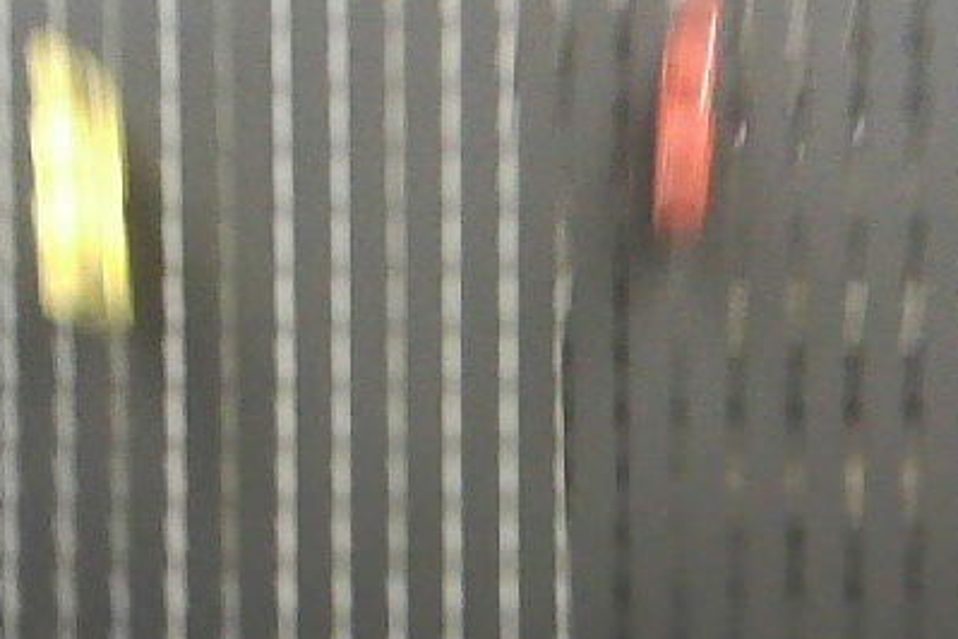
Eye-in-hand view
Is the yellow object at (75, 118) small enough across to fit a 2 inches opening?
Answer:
Yes.
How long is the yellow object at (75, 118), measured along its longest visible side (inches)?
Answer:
3.1
